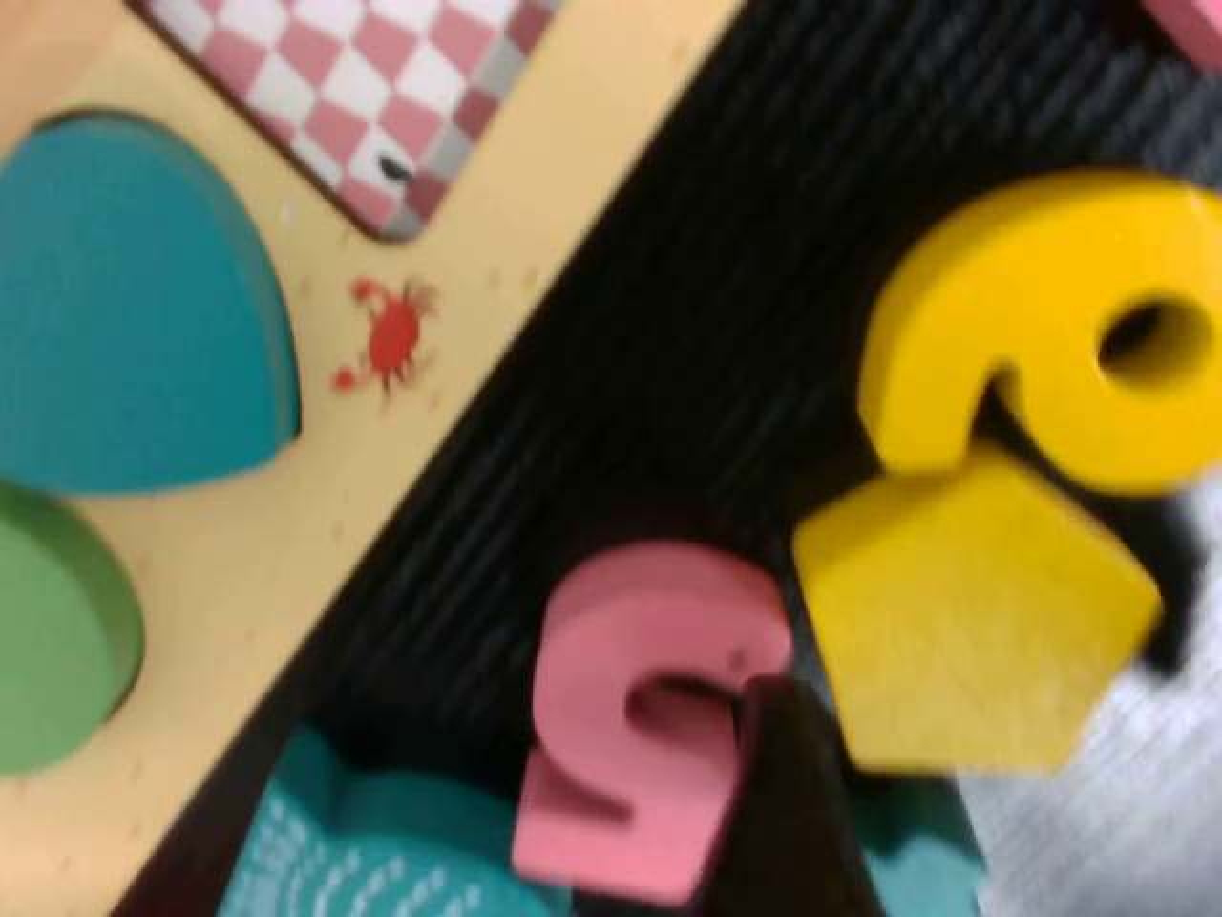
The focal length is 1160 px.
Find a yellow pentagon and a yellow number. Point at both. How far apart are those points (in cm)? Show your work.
Yellow pentagon: at (974, 621), depth ~ 11.6 cm
Yellow number: at (1041, 342), depth ~ 10.5 cm
Difference in the image plane ~ 2.7 cm
Depth difference = 11.6 - 10.5 = 1.1 cm
Distance = sqrt(difference in the image plane**2 + depth difference**2) = sqrt(2.7**2 + 1.1**2) = 2.9 cm
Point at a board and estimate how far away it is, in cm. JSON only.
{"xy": [440, 438], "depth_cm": 11.6}
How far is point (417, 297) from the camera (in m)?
0.111
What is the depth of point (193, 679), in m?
0.127
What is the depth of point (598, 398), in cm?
12.0
